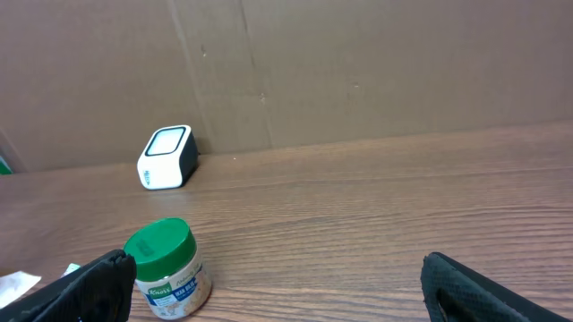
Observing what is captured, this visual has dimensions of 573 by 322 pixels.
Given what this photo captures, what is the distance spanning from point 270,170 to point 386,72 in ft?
0.953

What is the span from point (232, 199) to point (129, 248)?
220 millimetres

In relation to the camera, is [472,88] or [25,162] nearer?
[472,88]

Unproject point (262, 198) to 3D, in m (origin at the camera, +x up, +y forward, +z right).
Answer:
(-0.063, 0.482, -0.035)

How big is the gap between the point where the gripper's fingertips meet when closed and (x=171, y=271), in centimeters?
21.6

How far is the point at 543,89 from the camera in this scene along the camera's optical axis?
0.521 metres

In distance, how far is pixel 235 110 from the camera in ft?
2.101

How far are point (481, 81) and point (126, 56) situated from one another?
719 millimetres

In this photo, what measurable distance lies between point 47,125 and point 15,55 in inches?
6.92

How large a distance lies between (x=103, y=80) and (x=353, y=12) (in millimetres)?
568

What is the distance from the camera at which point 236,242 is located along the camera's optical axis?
1.281ft

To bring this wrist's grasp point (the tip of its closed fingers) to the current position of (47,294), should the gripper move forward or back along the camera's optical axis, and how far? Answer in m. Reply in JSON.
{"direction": "back", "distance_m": 0.030}

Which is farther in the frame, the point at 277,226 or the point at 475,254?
the point at 277,226

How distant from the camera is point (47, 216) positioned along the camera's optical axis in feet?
1.838

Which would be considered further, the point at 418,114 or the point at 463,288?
the point at 418,114

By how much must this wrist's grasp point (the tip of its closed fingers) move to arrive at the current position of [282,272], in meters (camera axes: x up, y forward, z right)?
(-0.094, 0.237, -0.001)

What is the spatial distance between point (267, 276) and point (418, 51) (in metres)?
0.467

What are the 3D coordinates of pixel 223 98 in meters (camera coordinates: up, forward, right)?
(0.133, 0.633, -0.132)

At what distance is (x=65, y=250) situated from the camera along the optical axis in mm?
444

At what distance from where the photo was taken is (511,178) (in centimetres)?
40.8

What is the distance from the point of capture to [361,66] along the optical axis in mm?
556

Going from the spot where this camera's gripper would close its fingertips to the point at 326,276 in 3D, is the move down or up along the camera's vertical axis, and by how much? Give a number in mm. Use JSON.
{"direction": "down", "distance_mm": 92}

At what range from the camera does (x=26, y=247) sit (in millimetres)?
471

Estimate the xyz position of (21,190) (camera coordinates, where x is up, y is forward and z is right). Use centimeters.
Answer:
(-7.6, 70.3, -64.1)

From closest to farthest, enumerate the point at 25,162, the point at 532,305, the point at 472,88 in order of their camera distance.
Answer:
1. the point at 532,305
2. the point at 472,88
3. the point at 25,162

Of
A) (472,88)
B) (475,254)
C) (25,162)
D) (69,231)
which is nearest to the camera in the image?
(475,254)

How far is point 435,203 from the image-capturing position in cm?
39.0
